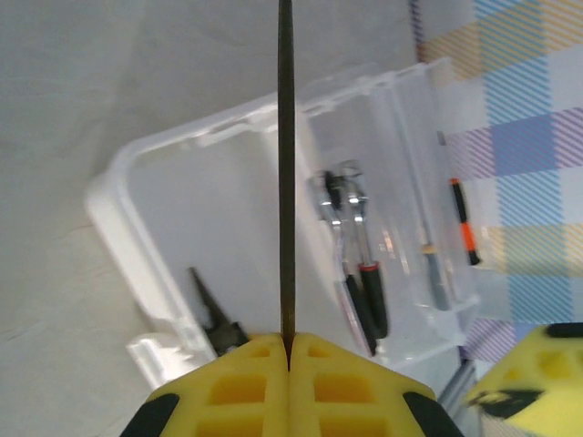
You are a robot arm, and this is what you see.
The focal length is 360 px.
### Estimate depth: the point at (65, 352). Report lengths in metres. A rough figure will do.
0.21 m

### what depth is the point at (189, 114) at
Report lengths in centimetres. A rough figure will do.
28 cm

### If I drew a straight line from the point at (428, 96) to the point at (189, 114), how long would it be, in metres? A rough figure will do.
0.20 m

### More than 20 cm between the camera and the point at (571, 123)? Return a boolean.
True

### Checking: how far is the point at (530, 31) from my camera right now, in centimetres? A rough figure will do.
55 cm

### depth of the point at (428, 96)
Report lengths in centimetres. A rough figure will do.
31 cm

